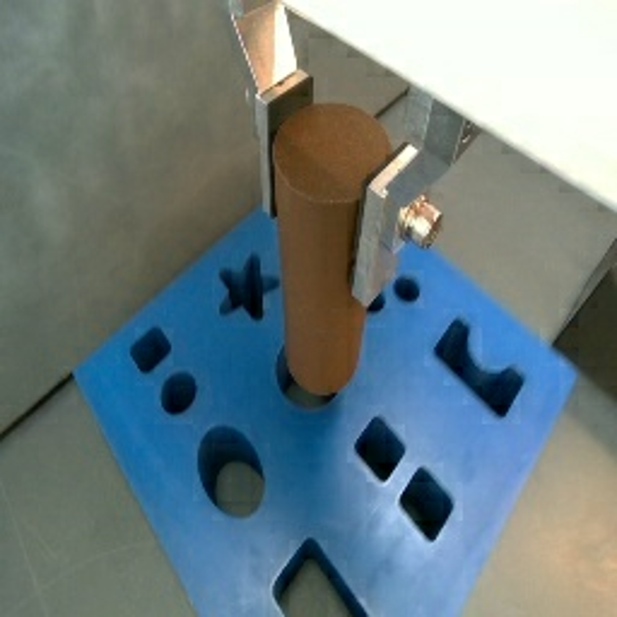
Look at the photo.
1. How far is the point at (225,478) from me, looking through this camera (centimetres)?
25.7
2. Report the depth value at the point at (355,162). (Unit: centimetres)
12.7
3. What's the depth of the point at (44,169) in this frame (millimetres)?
271
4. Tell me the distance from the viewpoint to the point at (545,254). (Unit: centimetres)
34.4
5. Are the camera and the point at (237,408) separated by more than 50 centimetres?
Nope.
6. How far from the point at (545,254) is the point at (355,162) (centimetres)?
30.0
